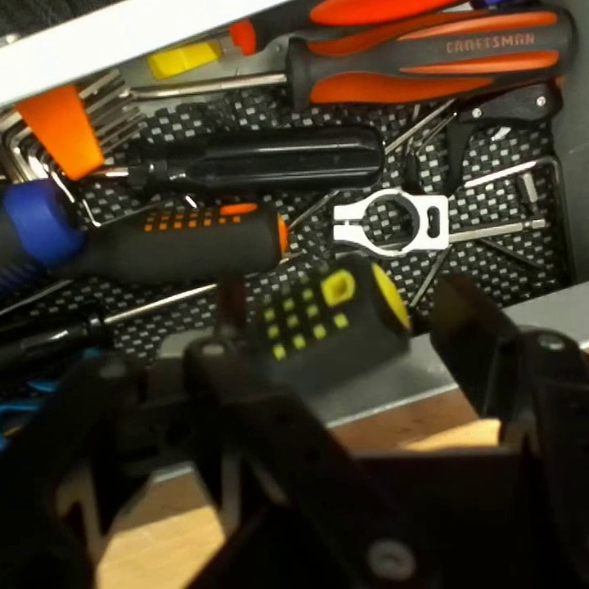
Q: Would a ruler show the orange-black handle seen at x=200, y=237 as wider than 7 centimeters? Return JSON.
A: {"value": false}
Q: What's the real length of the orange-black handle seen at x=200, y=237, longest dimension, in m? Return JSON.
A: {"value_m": 0.100}
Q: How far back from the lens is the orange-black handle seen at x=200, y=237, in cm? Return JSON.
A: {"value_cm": 27.3}
